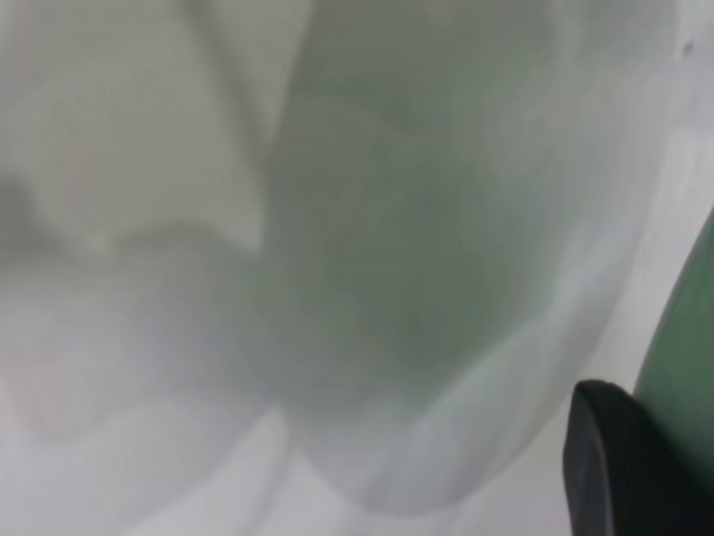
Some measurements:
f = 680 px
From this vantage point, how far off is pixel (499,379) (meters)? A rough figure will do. It's roughly 0.23 meters from the lens.
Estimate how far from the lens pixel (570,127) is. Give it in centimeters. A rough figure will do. The depth is 22 centimeters.
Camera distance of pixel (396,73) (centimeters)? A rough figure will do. I'd say 15 centimeters.
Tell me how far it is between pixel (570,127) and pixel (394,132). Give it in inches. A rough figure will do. Straight line: 3 inches.
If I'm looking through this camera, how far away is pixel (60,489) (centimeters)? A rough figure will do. Its depth is about 12 centimeters.
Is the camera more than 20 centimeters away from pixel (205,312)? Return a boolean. false
